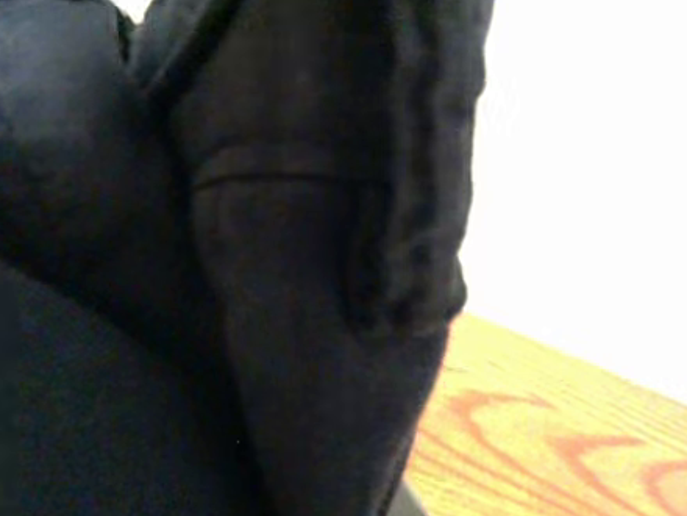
Q1. camera to the point at 514,505 distance pls
(in inches) Round it.
A1. 16 inches.

Q2. Is the point at 481,338 out past 11 inches from the camera?
A2. Yes.

Q3. Of the two, the point at 594,132 and the point at 679,358, which one is farther back?
A3. The point at 679,358.

Q4. i need the depth for the point at 612,241
(in inches) Round it.
A4. 15 inches.

